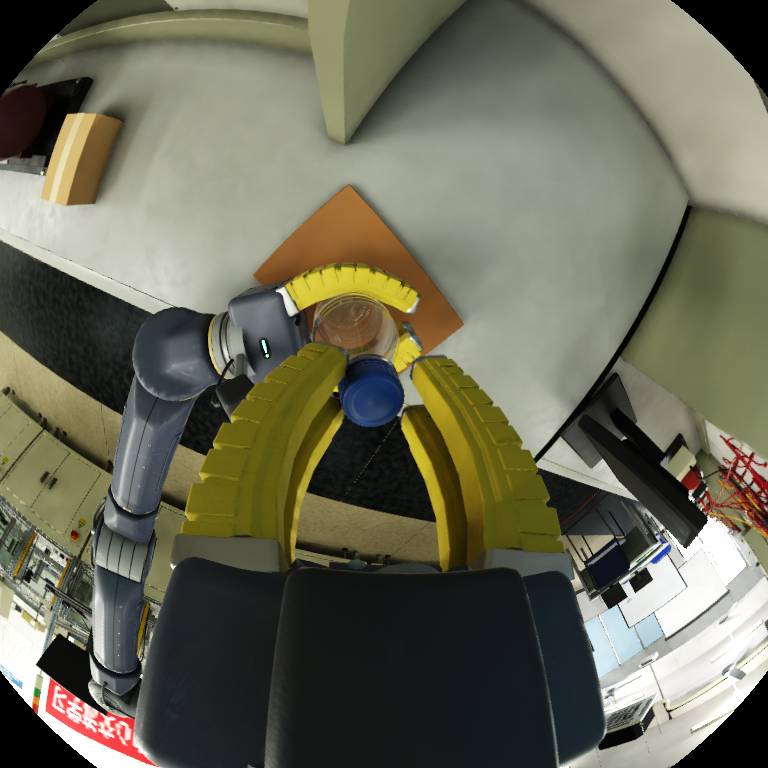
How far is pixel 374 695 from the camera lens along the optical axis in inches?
0.65

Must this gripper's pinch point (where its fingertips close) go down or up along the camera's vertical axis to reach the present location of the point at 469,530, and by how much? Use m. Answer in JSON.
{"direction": "down", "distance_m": 0.038}

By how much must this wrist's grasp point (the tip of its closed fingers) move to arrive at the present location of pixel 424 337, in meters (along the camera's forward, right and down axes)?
(0.209, 0.055, -0.062)

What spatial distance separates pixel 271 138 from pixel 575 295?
0.453 m

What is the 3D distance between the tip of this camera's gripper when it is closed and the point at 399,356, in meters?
0.102

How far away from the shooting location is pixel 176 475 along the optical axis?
1500 mm

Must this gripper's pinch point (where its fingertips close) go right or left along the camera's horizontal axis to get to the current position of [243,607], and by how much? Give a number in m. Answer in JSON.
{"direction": "left", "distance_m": 0.021}

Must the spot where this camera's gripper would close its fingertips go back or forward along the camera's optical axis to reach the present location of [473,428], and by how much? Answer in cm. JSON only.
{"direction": "back", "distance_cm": 5.0}

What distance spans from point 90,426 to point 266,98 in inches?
88.79

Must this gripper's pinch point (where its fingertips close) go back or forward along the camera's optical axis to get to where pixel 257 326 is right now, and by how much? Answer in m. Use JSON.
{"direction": "forward", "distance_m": 0.065}

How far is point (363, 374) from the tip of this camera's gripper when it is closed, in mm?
20

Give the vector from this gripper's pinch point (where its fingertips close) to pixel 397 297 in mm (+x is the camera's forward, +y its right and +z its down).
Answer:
(72, 14, -71)

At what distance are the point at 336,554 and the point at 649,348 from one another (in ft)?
7.946

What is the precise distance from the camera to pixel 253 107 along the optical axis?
0.640 ft

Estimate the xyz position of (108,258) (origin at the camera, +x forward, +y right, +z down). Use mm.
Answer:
(245, -387, -176)

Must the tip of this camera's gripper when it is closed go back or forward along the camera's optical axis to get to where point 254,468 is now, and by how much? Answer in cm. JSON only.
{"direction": "back", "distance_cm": 7.8}

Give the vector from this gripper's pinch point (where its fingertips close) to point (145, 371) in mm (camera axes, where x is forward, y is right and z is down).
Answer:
(51, -210, -15)

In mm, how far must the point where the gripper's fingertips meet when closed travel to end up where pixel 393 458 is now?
1470

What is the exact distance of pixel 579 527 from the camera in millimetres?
2563

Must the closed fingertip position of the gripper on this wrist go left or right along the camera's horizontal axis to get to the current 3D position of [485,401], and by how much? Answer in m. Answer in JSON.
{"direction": "right", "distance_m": 0.044}
